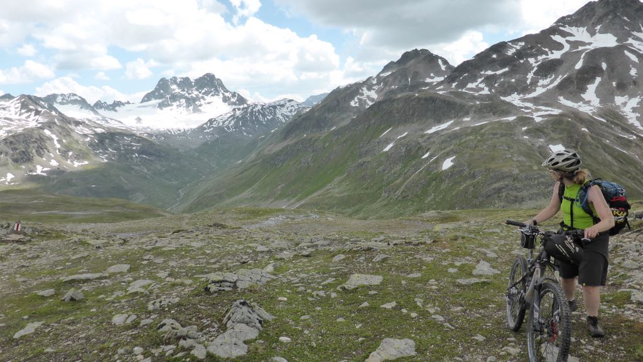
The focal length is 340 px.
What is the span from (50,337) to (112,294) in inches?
149

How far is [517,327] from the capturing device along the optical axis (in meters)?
8.51

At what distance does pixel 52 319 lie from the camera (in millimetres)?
11125

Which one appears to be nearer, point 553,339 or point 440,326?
point 553,339

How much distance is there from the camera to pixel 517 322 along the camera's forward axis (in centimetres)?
841

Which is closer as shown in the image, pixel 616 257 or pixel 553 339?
pixel 553 339

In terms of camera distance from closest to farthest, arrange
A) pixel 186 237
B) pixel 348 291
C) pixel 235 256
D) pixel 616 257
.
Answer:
pixel 348 291 → pixel 616 257 → pixel 235 256 → pixel 186 237

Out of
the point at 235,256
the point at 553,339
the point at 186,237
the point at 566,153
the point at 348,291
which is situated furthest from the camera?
the point at 186,237

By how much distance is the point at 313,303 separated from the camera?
37.5ft

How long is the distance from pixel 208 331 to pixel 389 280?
7.19 m

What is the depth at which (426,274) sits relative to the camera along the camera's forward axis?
1404cm

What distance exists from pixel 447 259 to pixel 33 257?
88.8ft

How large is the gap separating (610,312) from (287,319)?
9068 millimetres

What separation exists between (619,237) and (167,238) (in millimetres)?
31897

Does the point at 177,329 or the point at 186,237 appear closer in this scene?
the point at 177,329

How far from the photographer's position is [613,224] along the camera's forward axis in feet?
22.1

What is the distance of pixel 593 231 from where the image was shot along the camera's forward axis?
6711mm

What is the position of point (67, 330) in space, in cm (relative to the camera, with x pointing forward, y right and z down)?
(1016, -770, 454)

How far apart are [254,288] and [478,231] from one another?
21.5 metres

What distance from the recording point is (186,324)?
381 inches

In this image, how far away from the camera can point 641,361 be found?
6.96 meters

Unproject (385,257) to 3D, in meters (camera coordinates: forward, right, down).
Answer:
(16.62, 3.16, 3.81)

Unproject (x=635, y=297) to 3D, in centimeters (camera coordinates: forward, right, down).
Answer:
(994, 930, 345)
